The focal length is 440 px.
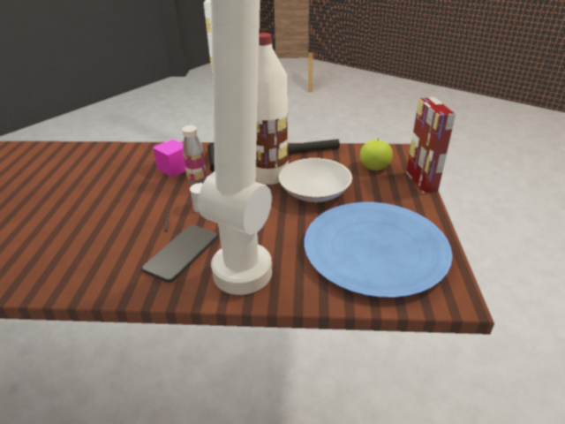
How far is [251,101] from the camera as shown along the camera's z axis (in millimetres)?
571

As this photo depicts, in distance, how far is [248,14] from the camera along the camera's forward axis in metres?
0.517

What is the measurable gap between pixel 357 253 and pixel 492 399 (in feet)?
2.791

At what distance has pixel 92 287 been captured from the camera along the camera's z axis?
73.5cm

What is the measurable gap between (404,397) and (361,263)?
747 millimetres

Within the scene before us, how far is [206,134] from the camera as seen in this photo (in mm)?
2774

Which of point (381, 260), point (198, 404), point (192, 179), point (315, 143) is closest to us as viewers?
point (381, 260)

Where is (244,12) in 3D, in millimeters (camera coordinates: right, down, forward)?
(-44, -234, 514)

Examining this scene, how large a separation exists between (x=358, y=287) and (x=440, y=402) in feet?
2.654

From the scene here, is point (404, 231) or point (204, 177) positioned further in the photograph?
point (204, 177)

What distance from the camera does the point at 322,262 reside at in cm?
75.3

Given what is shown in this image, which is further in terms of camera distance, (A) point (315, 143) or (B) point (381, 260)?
(A) point (315, 143)

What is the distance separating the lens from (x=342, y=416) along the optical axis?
125.9cm

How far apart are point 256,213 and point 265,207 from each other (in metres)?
0.024

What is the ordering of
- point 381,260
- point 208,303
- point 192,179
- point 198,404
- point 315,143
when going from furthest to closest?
point 198,404
point 315,143
point 192,179
point 381,260
point 208,303

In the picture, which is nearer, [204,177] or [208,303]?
[208,303]

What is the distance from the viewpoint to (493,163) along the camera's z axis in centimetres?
240.2

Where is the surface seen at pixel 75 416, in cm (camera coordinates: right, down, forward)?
(-60.6, 59.8, 127.7)

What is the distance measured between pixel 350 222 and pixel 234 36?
447 millimetres

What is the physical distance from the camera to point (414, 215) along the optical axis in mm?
852

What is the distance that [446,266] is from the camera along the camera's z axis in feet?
2.412

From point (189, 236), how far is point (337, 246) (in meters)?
0.280

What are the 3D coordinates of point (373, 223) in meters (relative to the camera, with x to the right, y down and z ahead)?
(0.179, 0.022, 0.855)
